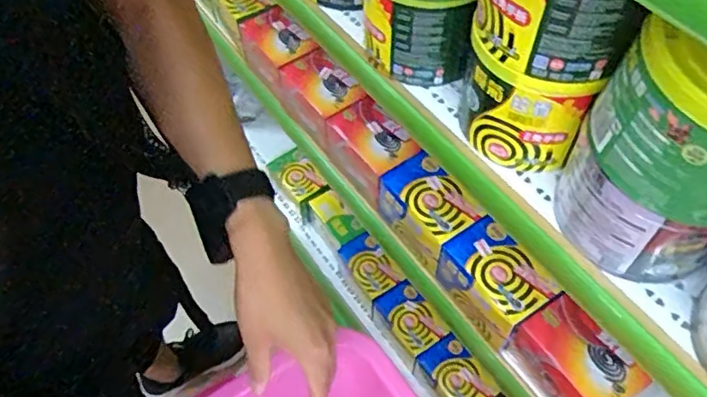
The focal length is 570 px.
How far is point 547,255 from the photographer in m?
0.498

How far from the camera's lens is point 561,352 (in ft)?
2.179

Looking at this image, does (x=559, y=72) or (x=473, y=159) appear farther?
(x=473, y=159)

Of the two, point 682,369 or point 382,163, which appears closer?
point 682,369

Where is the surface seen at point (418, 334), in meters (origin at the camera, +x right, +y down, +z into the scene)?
(0.124, 0.257, 1.086)

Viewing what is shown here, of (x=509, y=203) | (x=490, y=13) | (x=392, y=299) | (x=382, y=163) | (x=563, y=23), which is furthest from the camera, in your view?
(x=392, y=299)

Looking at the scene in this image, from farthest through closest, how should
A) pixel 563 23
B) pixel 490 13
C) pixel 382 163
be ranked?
pixel 382 163 → pixel 490 13 → pixel 563 23

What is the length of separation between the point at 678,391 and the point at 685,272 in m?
0.093

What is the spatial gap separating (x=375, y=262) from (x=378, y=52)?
0.639m

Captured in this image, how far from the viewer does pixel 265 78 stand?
990 millimetres

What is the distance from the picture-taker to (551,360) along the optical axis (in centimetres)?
66.3

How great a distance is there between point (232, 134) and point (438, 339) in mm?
747

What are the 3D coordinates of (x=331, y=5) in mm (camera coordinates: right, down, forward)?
(-25, -225, 669)

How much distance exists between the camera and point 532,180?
0.533m

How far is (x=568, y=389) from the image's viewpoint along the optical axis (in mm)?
655

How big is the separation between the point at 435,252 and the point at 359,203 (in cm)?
18.5

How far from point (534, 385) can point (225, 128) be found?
1.719 ft

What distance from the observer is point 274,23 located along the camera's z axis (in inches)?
38.76

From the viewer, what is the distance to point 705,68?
0.331m

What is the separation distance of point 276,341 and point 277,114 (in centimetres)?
64.0

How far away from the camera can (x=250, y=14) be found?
99.9cm

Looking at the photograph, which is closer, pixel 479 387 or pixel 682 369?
pixel 682 369

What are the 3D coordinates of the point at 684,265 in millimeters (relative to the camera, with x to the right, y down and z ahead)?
(260, 53, 450)
